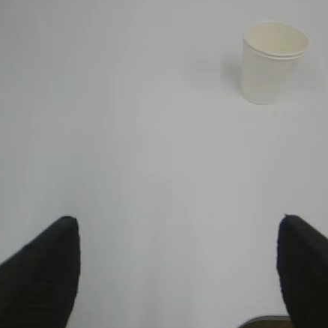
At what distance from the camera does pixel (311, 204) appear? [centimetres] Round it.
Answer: Approx. 39 cm.
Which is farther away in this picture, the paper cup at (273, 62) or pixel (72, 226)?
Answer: The paper cup at (273, 62).
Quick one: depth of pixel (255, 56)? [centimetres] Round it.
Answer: Approx. 43 cm.
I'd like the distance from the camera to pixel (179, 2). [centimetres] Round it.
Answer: Approx. 62 cm.
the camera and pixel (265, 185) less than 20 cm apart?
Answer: No.
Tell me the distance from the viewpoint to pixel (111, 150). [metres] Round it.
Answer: Approx. 0.43 m.
